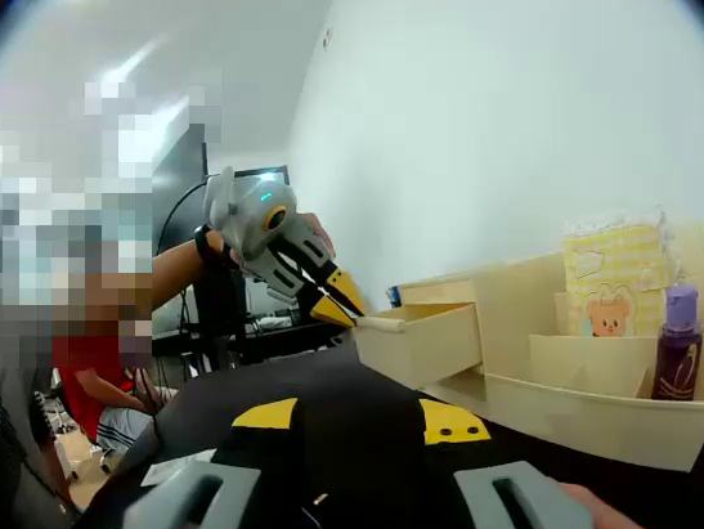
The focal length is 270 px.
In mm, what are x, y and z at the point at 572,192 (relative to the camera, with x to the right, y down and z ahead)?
(338, -118, 308)

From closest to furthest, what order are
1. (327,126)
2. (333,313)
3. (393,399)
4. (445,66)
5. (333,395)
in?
(333,313)
(393,399)
(333,395)
(445,66)
(327,126)

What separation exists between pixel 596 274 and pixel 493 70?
45.1cm

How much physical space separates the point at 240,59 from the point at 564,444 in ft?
6.591

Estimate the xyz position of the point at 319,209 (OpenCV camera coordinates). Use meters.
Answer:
(-0.203, -0.348, 1.677)

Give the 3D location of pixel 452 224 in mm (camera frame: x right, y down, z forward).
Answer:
(235, -96, 605)

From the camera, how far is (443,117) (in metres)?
0.553

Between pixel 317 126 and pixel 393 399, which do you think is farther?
pixel 317 126

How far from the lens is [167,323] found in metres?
1.998

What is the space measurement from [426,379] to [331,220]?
135.4 centimetres

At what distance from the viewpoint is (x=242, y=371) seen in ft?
2.049

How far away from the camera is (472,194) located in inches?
20.62

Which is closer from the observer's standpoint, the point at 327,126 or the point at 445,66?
the point at 445,66

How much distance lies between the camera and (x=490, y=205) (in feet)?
1.579

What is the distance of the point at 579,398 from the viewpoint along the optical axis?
0.116 meters

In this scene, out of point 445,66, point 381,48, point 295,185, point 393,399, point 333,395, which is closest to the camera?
point 393,399

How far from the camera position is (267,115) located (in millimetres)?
1892

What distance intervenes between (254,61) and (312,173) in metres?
0.901

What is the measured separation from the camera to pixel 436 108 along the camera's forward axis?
1.853 feet

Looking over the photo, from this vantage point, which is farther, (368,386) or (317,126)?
(317,126)

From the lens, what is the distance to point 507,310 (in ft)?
0.726

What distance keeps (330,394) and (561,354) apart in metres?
0.326

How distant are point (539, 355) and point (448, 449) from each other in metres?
0.218
